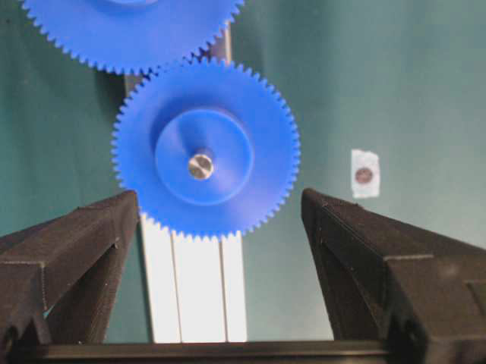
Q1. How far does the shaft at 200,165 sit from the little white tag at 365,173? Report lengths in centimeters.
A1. I get 13.2 cm.

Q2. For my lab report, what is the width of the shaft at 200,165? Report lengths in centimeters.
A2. 1.3 cm, roughly.

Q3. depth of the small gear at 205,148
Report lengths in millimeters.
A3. 249 mm.

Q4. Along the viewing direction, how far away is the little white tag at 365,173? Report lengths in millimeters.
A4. Close to 317 mm.

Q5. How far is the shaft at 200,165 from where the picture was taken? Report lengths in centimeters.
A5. Close to 23.3 cm.

